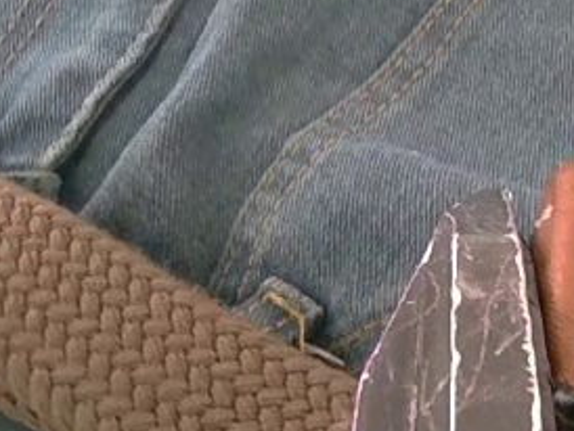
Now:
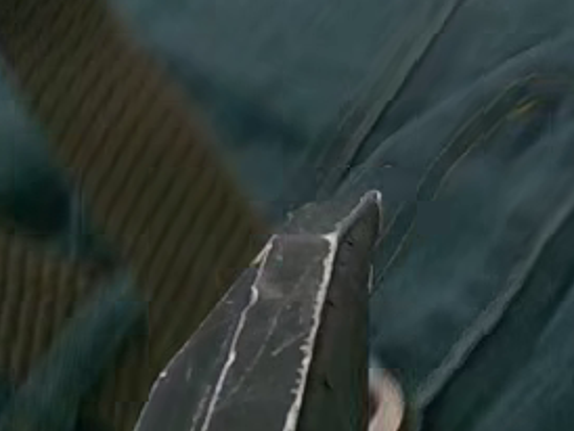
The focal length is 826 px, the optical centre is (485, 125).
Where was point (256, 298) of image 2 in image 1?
on the gripper
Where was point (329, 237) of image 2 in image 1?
on the gripper
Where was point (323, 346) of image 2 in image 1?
on the gripper
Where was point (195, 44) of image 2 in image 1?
out of view
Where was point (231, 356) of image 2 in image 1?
on the gripper
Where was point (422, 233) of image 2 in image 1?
out of view
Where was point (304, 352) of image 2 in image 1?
on the gripper
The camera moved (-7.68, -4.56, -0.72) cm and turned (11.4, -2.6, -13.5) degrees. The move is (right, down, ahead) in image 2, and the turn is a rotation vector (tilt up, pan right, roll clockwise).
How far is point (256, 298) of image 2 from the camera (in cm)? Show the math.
Match in image 1: it moves with the camera, so can't triangulate
Depth by eye ≈ 7.2 cm
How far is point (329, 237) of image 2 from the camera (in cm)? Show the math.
Match in image 1: it moves with the camera, so can't triangulate
Depth by eye ≈ 8.0 cm
